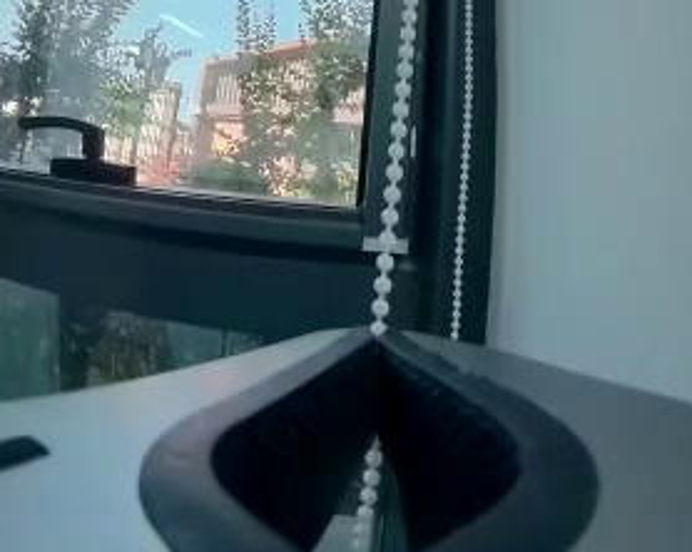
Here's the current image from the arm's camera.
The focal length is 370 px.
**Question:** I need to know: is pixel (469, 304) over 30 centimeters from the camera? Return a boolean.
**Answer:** False

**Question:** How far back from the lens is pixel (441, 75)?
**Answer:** Around 22.0 centimeters.

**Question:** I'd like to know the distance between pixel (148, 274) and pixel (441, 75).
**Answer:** Around 26.9 centimeters.

